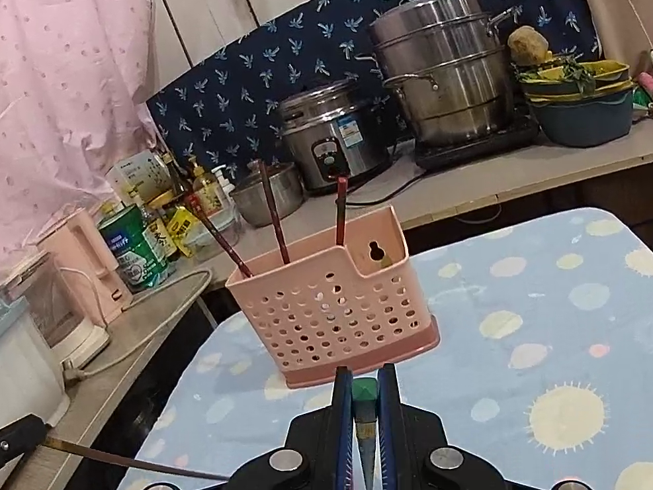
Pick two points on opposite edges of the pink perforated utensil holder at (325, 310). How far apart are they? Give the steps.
True size: about 17.9 cm
Opposite edges: (258, 335), (415, 275)
Size in pixels = sqrt((415 - 258)^2 + (335 - 275)^2) = 168 px
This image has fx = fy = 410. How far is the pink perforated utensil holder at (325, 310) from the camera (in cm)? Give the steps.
Depth = focal length * true size / size in pixels = 410 * 17.9 / 168 = 43.7 cm
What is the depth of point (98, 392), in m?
0.502
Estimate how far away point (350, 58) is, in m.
1.073
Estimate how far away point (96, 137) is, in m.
0.987
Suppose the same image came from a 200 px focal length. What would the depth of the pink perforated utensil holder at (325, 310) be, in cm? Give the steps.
Depth = focal length * true size / size in pixels = 200 * 17.9 / 168 = 21.3 cm
